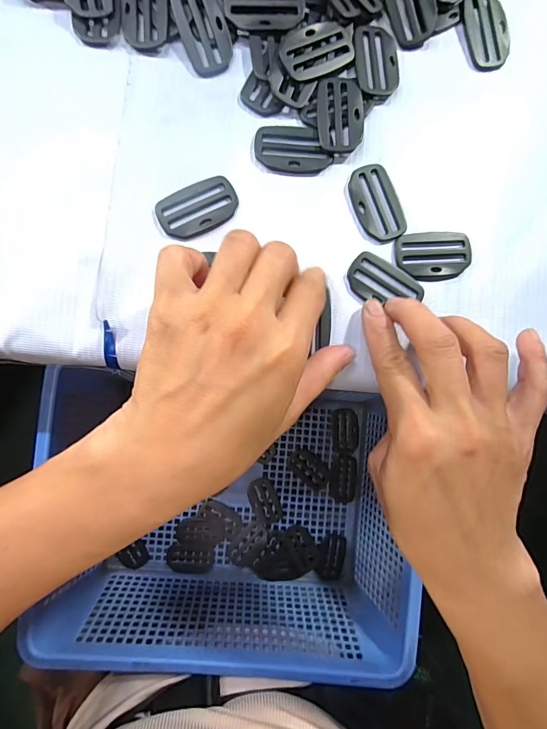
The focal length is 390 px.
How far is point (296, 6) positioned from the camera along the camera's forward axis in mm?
226

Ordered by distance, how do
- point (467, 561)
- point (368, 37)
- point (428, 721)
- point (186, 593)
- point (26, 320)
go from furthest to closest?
1. point (186, 593)
2. point (428, 721)
3. point (368, 37)
4. point (26, 320)
5. point (467, 561)

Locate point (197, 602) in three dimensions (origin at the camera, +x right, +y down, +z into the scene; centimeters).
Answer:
(-6.9, 21.8, 35.3)

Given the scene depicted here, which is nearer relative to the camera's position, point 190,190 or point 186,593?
point 190,190

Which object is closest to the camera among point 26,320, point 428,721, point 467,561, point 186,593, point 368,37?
point 467,561

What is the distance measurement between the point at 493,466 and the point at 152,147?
246mm

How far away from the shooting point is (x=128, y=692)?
0.300 m

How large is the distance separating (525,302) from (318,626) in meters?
0.312

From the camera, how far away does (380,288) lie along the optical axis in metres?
0.229

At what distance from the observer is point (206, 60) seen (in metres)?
0.228

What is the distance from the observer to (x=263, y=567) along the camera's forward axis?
0.393 m

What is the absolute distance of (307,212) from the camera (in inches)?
9.06

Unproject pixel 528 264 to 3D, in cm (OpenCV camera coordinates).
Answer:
(15.6, -6.1, 23.7)

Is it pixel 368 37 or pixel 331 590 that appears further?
pixel 331 590

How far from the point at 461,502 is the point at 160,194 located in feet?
0.735

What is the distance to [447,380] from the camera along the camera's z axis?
7.03 inches

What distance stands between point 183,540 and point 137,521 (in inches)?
10.13

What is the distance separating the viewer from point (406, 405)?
0.605 ft

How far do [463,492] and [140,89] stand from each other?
0.277 metres

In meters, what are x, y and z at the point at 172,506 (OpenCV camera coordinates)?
(-0.042, 0.060, 0.162)

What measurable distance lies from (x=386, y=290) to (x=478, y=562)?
5.77 inches

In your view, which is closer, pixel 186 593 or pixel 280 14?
pixel 280 14

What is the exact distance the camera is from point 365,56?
23.4 cm
